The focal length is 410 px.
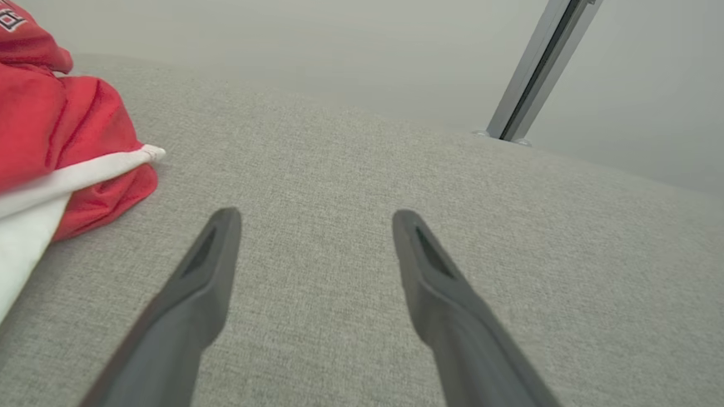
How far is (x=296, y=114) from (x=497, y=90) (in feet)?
1.434

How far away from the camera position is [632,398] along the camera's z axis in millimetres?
200

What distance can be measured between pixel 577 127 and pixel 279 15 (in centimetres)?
52.6

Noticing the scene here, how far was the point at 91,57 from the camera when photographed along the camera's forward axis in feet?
1.190

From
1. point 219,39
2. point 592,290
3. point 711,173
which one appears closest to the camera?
point 592,290

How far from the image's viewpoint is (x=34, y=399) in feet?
0.470

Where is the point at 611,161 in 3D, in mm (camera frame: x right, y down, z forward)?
(435, -73, 737)

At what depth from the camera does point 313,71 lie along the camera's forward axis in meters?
0.667

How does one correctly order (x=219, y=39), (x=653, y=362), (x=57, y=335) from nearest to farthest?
(x=57, y=335) < (x=653, y=362) < (x=219, y=39)

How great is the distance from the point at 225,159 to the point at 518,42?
52.6 cm

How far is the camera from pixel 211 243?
90 mm

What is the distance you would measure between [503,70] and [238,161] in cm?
51.5

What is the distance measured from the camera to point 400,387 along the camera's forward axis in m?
0.179

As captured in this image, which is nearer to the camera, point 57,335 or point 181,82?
point 57,335

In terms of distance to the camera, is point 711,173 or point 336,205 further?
point 711,173

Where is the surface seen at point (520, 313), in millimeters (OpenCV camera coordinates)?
(84, 58, 224)

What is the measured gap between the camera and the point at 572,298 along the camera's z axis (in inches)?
9.50

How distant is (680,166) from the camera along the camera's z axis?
732 millimetres

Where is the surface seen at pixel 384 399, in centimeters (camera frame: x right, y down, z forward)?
(0.9, 8.2, 17.4)

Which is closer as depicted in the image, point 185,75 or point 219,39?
point 185,75

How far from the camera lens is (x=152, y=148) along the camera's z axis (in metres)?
0.240

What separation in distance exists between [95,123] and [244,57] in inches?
19.62

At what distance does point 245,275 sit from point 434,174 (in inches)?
6.58
